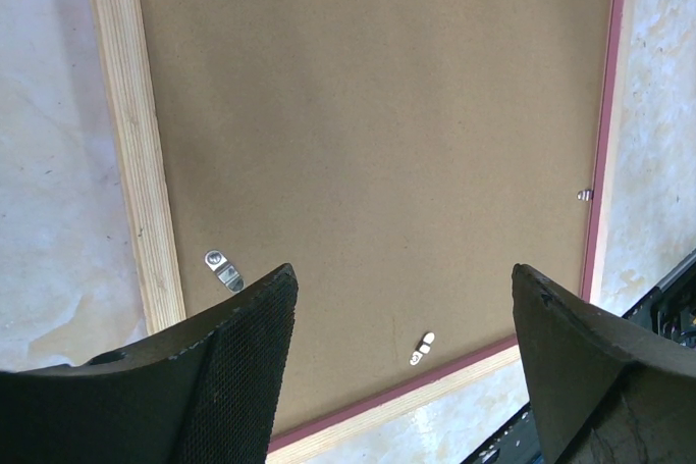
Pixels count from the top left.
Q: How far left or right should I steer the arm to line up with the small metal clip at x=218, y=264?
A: 9.0 centimetres left
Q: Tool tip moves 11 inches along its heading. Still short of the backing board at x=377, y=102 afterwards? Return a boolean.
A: False
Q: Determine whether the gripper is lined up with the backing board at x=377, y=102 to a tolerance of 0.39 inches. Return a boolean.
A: False
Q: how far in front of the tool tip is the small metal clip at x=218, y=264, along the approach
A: 3.8 centimetres
